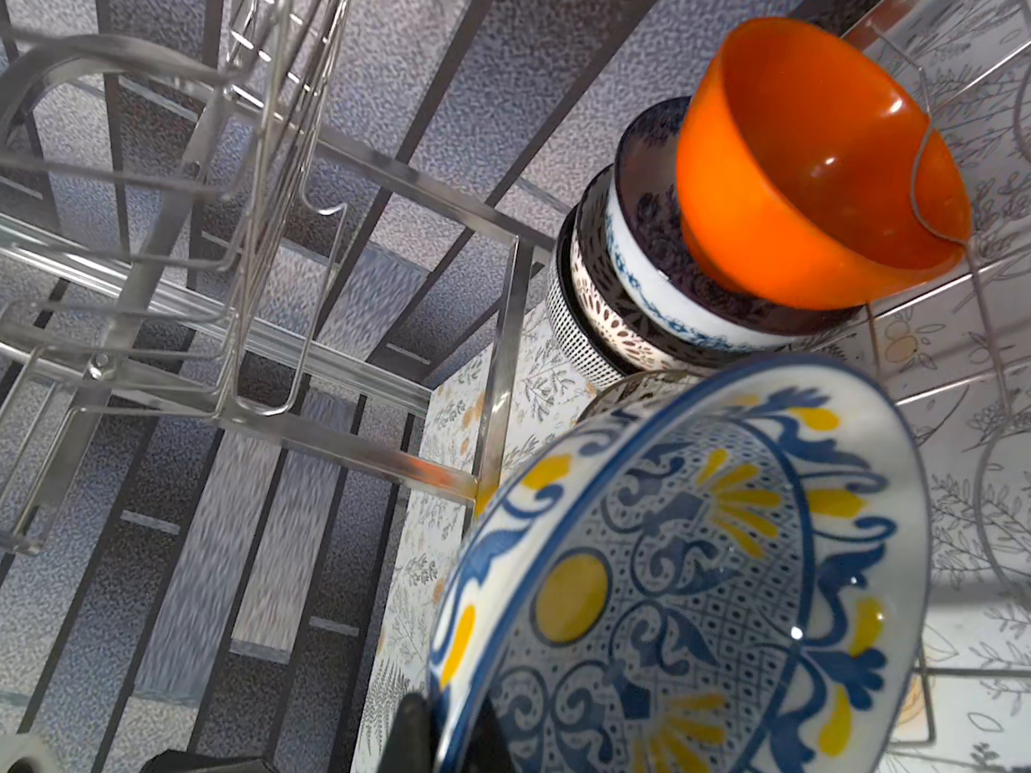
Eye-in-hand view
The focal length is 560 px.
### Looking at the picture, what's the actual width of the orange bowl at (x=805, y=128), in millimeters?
111 mm, roughly.

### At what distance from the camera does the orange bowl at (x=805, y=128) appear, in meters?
Roughly 0.234 m.

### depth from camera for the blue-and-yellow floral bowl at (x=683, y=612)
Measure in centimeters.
Approximately 14.6 cm.

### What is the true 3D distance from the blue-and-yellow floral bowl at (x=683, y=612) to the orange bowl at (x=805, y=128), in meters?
I get 0.201 m.

